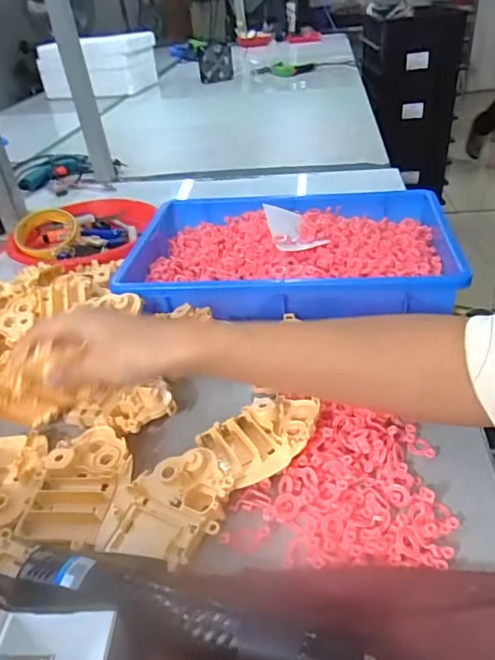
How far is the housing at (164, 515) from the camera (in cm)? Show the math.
Endpoints: (207, 448), (106, 552)
Physical span ≈ 10.0 cm
Span in pixels = √((207 − 106)² + (552 − 448)²) = 145 px
Focal length ≈ 500 px
Depth = focal length × physical span / span in pixels = 500 × 10.0 / 145 = 34.5 cm
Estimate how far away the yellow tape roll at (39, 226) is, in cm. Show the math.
Endpoints: (12, 234), (79, 234)
Physical span ≈ 9.5 cm
Span in pixels = 79 − 12 = 67 px
Depth = focal length × physical span / span in pixels = 500 × 9.5 / 67 = 70.9 cm
